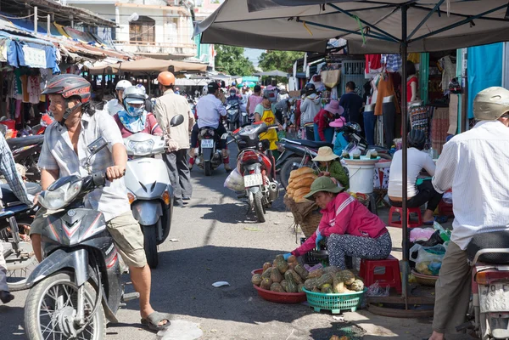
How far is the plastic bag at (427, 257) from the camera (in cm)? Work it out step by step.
Edges: (409, 255), (444, 255)
True span ≈ 33.2 cm
Apparent span = 444 - 409 = 35 px
Focal length ≈ 630 px
Depth = focal length × true span / apparent span = 630 × 33.2 / 35 = 597.6 cm
